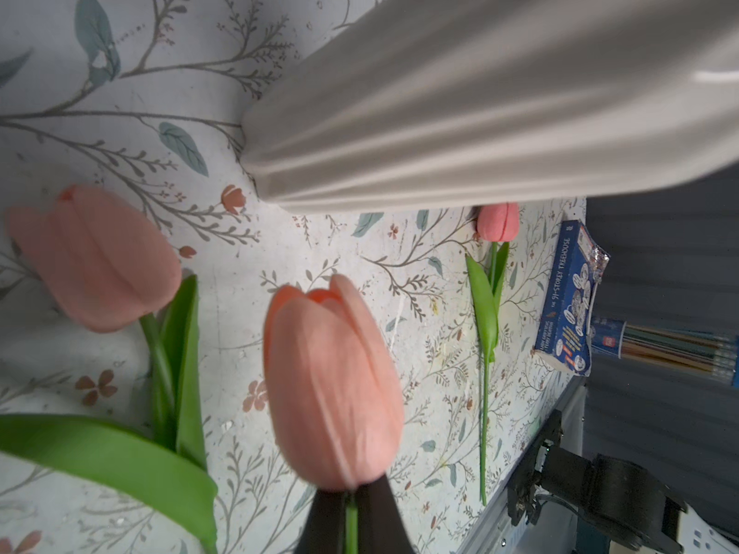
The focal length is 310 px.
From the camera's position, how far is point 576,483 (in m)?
0.443

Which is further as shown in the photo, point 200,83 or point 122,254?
point 200,83

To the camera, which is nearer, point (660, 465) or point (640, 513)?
point (640, 513)

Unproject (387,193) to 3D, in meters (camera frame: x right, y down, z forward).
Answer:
(0.005, -0.024, 0.096)

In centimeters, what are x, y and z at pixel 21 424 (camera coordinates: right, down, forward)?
(-9.6, 3.8, 7.9)

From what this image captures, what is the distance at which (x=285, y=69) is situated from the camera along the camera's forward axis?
0.152m

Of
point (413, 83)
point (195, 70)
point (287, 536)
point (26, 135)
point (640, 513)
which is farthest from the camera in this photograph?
point (640, 513)

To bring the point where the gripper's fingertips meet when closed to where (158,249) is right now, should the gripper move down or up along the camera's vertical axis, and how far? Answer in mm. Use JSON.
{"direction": "up", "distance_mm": 59}

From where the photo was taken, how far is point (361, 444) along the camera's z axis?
6.7 centimetres

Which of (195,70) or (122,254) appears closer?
(122,254)

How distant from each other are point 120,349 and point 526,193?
0.145 m

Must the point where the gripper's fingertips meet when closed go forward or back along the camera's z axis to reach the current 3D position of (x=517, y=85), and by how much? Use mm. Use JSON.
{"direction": "back", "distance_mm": 38}

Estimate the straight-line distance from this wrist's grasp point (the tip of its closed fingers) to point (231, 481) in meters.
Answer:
0.095

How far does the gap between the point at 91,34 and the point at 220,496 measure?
0.610 ft

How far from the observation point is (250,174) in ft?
0.472

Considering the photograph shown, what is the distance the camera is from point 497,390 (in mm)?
379

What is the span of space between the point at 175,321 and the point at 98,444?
44 millimetres

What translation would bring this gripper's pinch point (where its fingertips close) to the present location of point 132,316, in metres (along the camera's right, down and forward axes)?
(-0.070, -0.038, 0.000)

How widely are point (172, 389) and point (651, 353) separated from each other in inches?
24.79

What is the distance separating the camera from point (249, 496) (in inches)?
6.23

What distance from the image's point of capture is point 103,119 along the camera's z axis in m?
0.105

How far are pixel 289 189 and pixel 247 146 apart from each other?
32 mm

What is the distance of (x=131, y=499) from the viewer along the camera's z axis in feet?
0.396

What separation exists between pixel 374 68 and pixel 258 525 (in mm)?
203

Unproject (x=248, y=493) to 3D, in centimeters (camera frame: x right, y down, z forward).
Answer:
(-6.3, 10.5, 15.8)

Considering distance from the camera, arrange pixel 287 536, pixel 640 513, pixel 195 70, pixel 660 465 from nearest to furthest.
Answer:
pixel 195 70, pixel 287 536, pixel 640 513, pixel 660 465

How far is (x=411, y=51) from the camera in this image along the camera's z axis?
68 millimetres
